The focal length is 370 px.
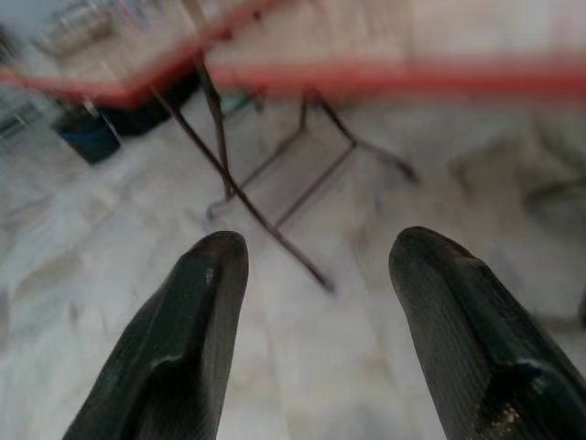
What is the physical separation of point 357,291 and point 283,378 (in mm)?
303

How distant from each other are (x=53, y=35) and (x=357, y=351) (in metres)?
0.99

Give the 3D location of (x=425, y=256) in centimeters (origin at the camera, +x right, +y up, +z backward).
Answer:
(2.9, -0.8, -8.3)

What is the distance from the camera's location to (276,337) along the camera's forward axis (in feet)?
3.34

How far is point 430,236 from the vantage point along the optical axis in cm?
9.2

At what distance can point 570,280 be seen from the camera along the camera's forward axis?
0.87m

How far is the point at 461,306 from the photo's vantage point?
6.5 cm

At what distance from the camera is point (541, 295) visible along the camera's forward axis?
864 millimetres

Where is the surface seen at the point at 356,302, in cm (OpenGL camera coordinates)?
(16.8, -22.2, -101.5)

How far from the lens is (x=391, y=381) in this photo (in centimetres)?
84.8

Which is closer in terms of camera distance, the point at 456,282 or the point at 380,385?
the point at 456,282

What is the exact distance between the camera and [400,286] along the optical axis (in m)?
0.10

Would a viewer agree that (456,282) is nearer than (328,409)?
Yes

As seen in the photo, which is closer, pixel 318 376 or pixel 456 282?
pixel 456 282

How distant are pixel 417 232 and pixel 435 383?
3.8cm

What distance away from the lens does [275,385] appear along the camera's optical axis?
3.024ft

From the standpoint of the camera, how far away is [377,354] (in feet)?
2.95

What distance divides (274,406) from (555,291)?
28.09 inches

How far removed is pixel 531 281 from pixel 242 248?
99.6 centimetres

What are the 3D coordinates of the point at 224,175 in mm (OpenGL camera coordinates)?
(-193, 125, -1024)

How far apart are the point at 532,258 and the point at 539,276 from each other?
6.0 cm
